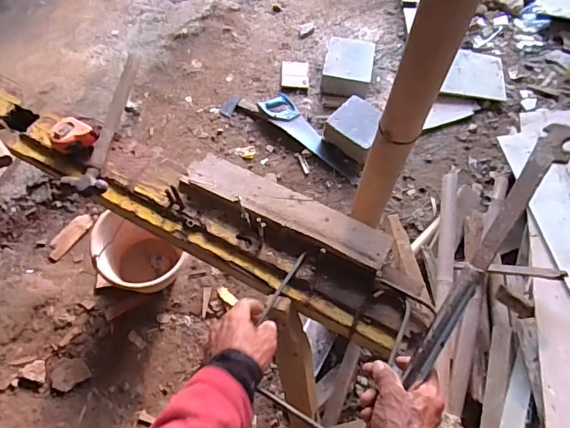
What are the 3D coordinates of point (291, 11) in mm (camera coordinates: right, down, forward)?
(34, -1094, 2431)

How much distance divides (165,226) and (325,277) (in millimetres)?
259

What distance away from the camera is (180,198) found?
2.298 feet

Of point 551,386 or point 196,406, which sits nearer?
point 196,406

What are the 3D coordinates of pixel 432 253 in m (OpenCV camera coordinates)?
(0.500, 0.135, 1.525)

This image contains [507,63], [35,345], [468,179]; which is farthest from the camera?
[507,63]

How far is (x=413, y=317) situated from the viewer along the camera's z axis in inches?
23.81

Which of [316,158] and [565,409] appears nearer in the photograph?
[565,409]

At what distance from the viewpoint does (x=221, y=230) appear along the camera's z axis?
2.235ft

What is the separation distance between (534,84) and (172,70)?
1.713m

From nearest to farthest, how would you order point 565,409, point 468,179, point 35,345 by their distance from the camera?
point 565,409
point 35,345
point 468,179

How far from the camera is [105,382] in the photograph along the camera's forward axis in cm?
138.3

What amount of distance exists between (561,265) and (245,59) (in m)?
1.593

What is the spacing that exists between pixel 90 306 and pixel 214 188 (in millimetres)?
993

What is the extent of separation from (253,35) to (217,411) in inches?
85.77

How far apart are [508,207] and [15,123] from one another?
0.814 m

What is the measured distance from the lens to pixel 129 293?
1499 millimetres

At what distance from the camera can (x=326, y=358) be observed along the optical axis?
141.5 centimetres

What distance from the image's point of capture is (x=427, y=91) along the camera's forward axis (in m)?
0.562

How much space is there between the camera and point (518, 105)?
2056 mm

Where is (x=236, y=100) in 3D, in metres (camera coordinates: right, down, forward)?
(-0.214, -0.504, 1.992)

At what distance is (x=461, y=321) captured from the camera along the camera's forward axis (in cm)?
135.4
